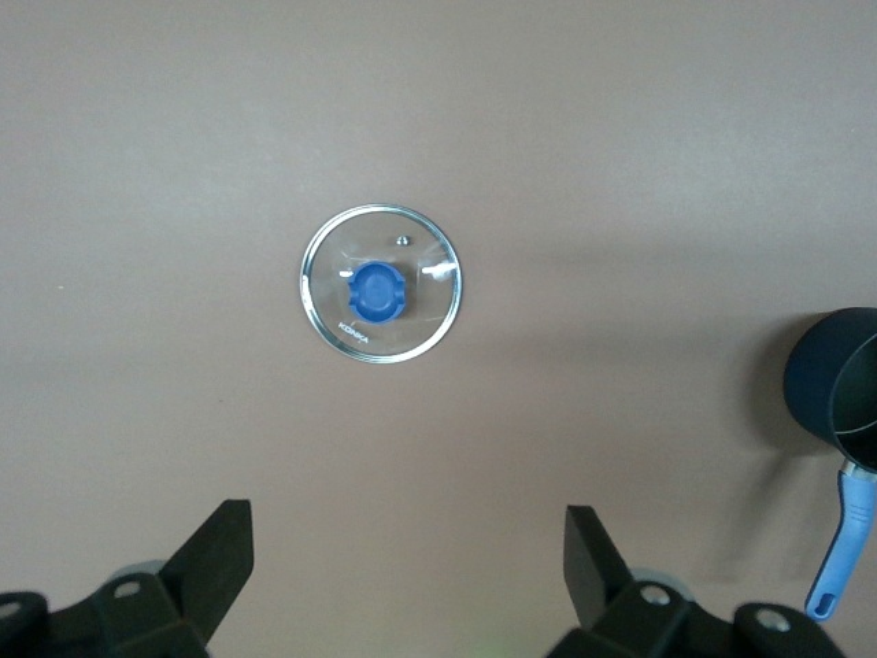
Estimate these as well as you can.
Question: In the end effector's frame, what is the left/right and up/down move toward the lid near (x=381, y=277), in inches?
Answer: left by 2.0, up by 3.4

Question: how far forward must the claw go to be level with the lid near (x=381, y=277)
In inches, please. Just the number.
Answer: 14.4

